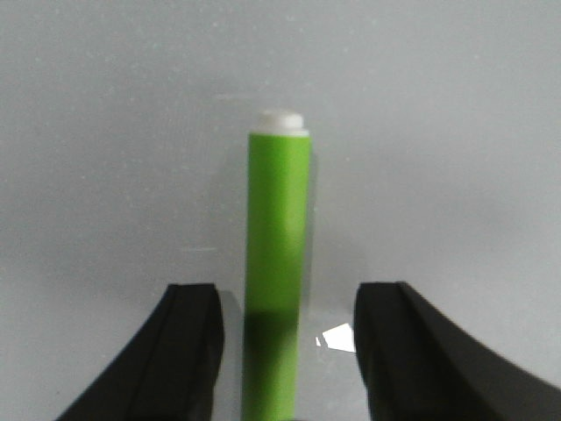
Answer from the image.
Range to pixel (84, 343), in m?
It's roughly 0.129 meters from the lens.

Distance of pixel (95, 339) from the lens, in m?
Estimated at 0.129 meters.

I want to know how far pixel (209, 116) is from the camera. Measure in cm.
Around 11.7 centimeters.

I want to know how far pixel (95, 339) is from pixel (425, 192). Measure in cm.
About 10.5 centimeters.

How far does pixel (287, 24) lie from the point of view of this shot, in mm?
Depth: 113 millimeters.

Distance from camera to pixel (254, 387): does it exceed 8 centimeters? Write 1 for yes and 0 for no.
1

